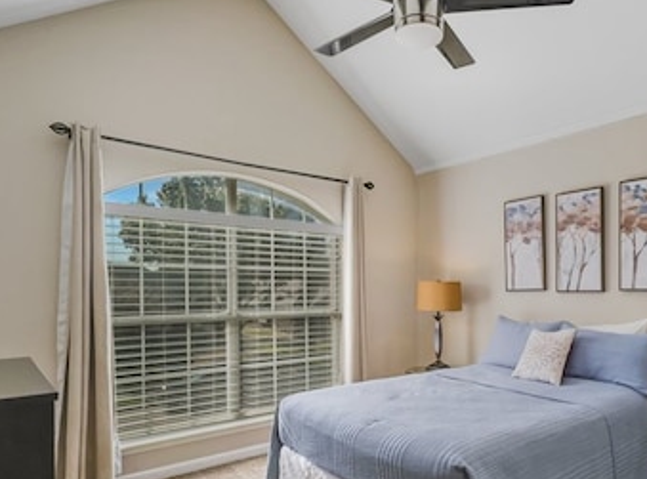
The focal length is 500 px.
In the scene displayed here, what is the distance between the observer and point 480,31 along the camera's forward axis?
3301 mm

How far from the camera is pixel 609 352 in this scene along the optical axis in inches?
105

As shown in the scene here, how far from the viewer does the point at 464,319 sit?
14.0 ft

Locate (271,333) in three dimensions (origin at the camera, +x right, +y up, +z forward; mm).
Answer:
(-377, -770, 4091)

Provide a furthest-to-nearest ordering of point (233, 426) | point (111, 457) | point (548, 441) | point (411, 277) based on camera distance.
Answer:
point (411, 277), point (233, 426), point (111, 457), point (548, 441)

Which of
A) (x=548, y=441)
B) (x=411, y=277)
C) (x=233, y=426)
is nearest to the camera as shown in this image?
(x=548, y=441)

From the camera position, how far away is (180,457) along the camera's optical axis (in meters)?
3.57

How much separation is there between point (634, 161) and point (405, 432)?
245cm

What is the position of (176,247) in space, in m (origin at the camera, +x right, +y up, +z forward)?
(-0.97, -0.08, 3.76)

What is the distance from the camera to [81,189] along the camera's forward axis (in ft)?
10.9

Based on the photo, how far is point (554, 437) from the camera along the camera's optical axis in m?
1.89

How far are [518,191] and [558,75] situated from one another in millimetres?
944

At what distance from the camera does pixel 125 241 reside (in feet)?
11.8

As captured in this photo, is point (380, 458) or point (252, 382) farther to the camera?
point (252, 382)

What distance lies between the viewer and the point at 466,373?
316 centimetres

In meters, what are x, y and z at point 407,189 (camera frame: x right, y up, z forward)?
(0.85, 0.46, 4.85)

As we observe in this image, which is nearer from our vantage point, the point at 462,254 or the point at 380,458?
the point at 380,458

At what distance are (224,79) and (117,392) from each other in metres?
2.30

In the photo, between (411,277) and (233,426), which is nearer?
(233,426)

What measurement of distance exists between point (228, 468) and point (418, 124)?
3146 mm

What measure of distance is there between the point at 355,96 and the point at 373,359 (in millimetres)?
2329

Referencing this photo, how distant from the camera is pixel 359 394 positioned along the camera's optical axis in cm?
271

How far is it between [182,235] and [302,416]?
175 centimetres
